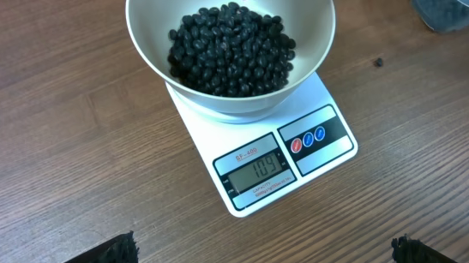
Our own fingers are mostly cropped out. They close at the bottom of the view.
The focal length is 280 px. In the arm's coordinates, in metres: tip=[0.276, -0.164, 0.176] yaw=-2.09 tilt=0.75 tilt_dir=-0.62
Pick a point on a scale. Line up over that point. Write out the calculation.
Scale: at (268, 148)
Going straight down, the gripper lands at: (253, 241)
Error right in the image: about 0.012 m
Error up in the image: about 0.090 m
Image right, in the arm's axes = (cos(yaw), sin(yaw)) = (cos(-2.09), sin(-2.09)) = (-0.496, -0.868)
Image up, in the arm's axes = (-sin(yaw), cos(yaw)) = (0.868, -0.496)
Move = error right * image right + error up * image up = 0.012 * (-0.496, -0.868) + 0.090 * (0.868, -0.496) = (0.072, -0.055) m
New position = tip + move = (0.276, -0.164) + (0.072, -0.055) = (0.348, -0.219) m
Distance to move = sqrt(0.072^2 + (-0.055)^2) = 0.091 m
Lined up already (within 0.02 m)? 0.091 >= 0.02, so no
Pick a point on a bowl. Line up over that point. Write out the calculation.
Bowl: at (154, 14)
Going straight down, the gripper lands at: (253, 241)
Error right in the image: about -0.096 m
Error up in the image: about 0.193 m
Image right, in the arm's axes = (cos(yaw), sin(yaw)) = (cos(-2.09), sin(-2.09)) = (-0.496, -0.868)
Image up, in the arm's axes = (-sin(yaw), cos(yaw)) = (0.868, -0.496)
Move = error right * image right + error up * image up = -0.096 * (-0.496, -0.868) + 0.193 * (0.868, -0.496) = (0.215, -0.012) m
New position = tip + move = (0.276, -0.164) + (0.215, -0.012) = (0.491, -0.176) m
Distance to move = sqrt(0.215^2 + (-0.012)^2) = 0.215 m
Lined up already (within 0.02 m)? 0.215 >= 0.02, so no
